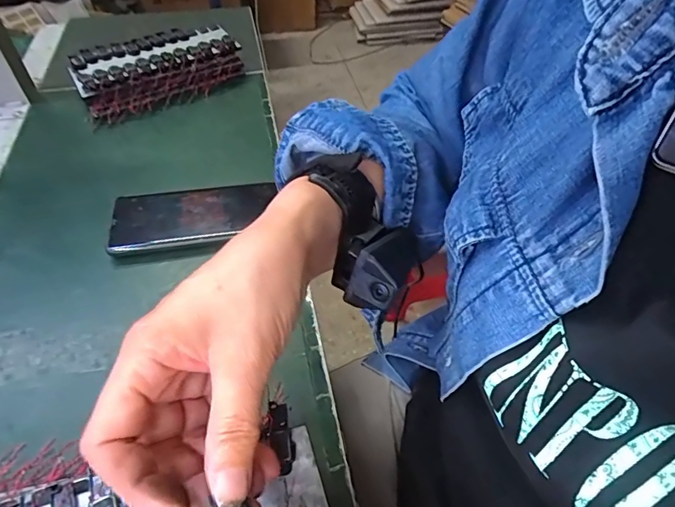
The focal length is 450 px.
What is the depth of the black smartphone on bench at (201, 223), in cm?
43.5
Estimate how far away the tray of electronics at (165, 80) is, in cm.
60.0
